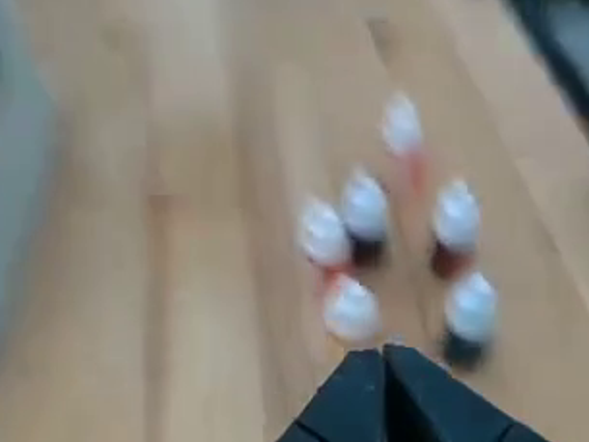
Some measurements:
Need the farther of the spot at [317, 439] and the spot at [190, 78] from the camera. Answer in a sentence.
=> Ranking the spot at [317, 439] and the spot at [190, 78] by depth, the farther comes out as the spot at [190, 78].
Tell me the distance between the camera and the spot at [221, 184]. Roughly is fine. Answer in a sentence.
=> The image puts the spot at [221, 184] at a depth of 324 millimeters.
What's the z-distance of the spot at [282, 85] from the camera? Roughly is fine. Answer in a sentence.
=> Measured from the camera, the spot at [282, 85] is 374 millimeters away.
